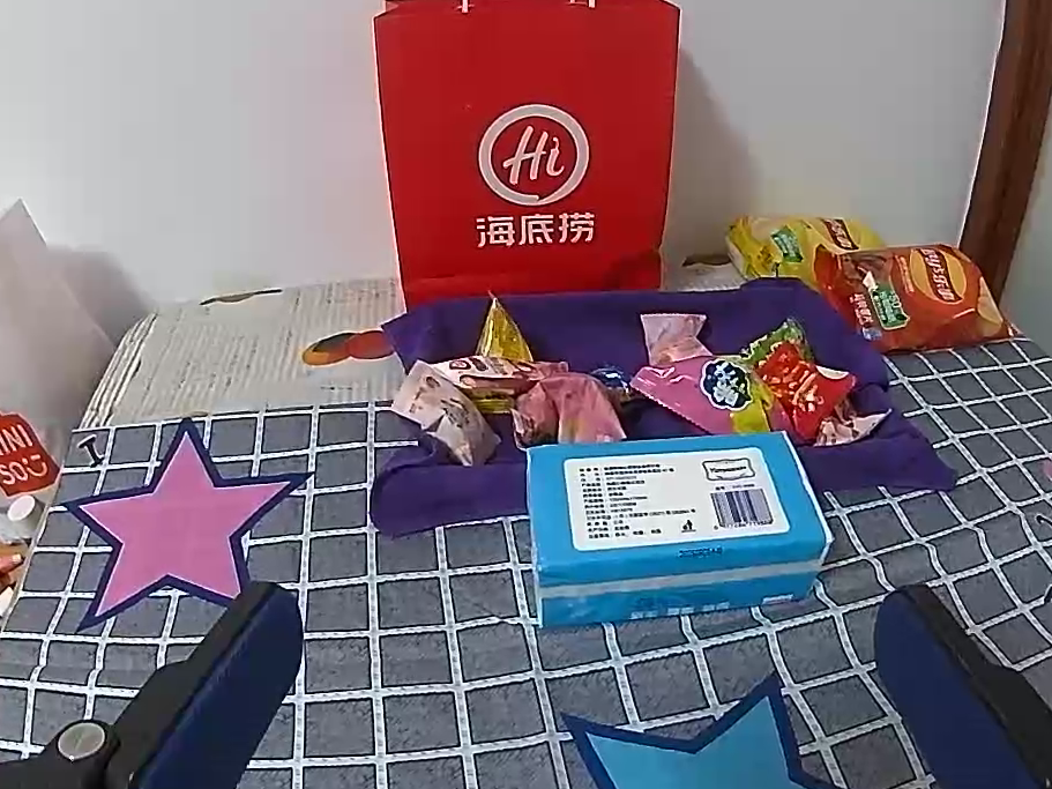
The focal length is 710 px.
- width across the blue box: 9.8 centimeters
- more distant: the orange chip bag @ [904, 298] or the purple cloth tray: the orange chip bag
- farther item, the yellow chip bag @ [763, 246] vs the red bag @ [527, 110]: the yellow chip bag
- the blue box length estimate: 15.4 centimeters
